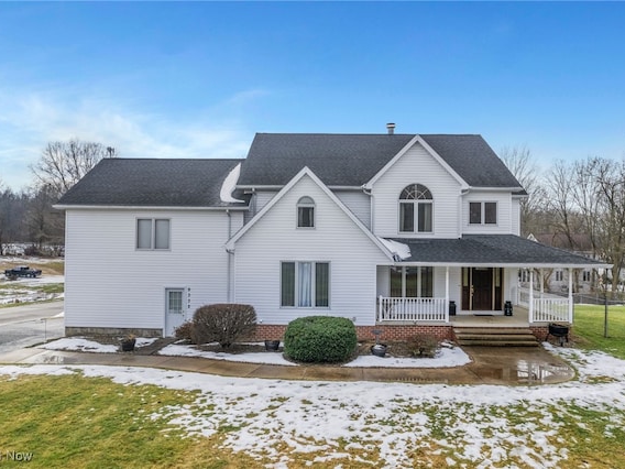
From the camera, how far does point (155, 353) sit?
12.2 m

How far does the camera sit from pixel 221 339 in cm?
1250

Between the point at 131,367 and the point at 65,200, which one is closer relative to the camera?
the point at 131,367

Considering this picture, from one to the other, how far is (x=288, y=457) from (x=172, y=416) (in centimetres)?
290

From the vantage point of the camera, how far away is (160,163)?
18.3 meters

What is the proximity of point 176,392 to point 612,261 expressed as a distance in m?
47.5

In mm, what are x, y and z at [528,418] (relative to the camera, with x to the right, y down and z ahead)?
(4401, 3744, 7143)

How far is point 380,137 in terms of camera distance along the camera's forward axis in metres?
19.7

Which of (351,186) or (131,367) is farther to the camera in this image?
(351,186)

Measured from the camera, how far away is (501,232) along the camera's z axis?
16.1m

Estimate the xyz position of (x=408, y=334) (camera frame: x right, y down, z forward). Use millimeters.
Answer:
(3714, 3823, 13656)

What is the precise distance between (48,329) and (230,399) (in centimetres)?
1295

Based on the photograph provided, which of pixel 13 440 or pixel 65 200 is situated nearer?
pixel 13 440

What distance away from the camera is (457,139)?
19.6 m

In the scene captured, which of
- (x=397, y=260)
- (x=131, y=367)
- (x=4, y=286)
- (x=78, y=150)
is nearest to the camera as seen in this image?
(x=131, y=367)

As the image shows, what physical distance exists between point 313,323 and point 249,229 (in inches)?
174

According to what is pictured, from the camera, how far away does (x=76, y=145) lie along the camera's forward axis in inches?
1971

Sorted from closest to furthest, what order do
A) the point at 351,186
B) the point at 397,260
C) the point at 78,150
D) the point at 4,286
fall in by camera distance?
1. the point at 397,260
2. the point at 351,186
3. the point at 4,286
4. the point at 78,150

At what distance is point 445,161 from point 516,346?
28.0 feet

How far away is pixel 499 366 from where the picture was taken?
10.6 meters

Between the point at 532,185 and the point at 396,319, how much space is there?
123ft

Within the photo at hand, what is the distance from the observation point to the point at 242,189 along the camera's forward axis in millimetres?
16019

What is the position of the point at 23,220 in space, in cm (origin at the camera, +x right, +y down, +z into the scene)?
(-5427, -262, 6913)
